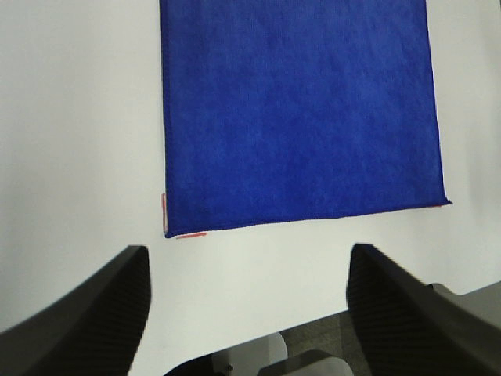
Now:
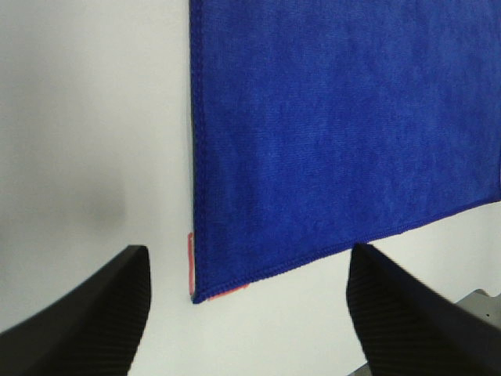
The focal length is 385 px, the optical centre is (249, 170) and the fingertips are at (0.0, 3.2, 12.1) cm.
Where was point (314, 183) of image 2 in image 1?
[254, 172]
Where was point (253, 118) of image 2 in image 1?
[204, 127]
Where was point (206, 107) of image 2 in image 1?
[172, 119]
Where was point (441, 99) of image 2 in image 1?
[365, 122]
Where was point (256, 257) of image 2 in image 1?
[210, 215]
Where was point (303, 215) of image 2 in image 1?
[246, 192]
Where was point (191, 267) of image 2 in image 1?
[164, 215]
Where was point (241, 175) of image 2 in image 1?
[197, 160]
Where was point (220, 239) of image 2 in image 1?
[183, 199]
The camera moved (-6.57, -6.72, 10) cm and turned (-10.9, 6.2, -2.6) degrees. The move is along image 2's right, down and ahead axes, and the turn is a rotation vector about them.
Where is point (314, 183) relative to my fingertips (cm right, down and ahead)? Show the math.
Same point in image 1: (254, 172)
Lens distortion: small
Corrected for the turn = (254, 172) rotated by (10.9, -6.2, 2.6) degrees = (213, 97)
Shift in x = 213 - 314 = -101 px
Pixels from centre = 213 - 249 = -36 px
Depth = (focal length × move right - pixels from centre × move ahead) / shift = (385 × (-6.57) - (-36) × 10) / (-101) = (-2529.45 - (-360)) / (-101) = -2169.45 / (-101) = 21.5 cm
Right of the camera = (x - centre x) × depth / focal length = (314 - 249) × 21.5 / 385 = 3.6 cm
Down from the camera = (y - centre y) × depth / focal length = (183 - 170) × 21.5 / 385 = 0.7 cm
From the fingertips = (right, down, depth) - fingertips = (3.6, 0.7, 21.5) - (0.0, 3.2, 12.1) = (3.6, -2.5, 9.4) cm
Between the fingers? no
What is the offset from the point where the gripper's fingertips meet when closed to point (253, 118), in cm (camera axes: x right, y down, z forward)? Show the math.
Same point in image 1: (204, 127)
Lens distortion: small
Corrected for the turn = (204, 127) rotated by (10.9, -6.2, 2.6) degrees = (162, 45)
Shift in x = 162 - 253 = -91 px
Pixels from centre = 162 - 249 = -87 px
Depth = (focal length × move right - pixels from centre × move ahead) / shift = (385 × (-6.57) - (-87) × 10) / (-91) = (-2529.45 - (-870)) / (-91) = -1659.45 / (-91) = 18.2 cm
Right of the camera = (x - centre x) × depth / focal length = (253 - 249) × 18.2 / 385 = 0.2 cm
Down from the camera = (y - centre y) × depth / focal length = (118 - 170) × 18.2 / 385 = -2.5 cm
From the fingertips = (right, down, depth) - fingertips = (0.2, -2.5, 18.2) - (0.0, 3.2, 12.1) = (0.2, -5.7, 6.1) cm
Between the fingers? no
